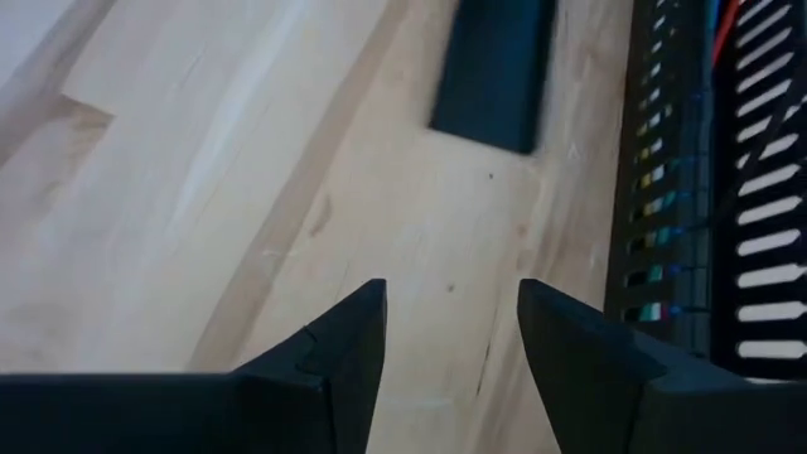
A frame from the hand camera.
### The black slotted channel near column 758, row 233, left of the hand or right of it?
right

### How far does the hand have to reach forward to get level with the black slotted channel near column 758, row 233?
61 mm

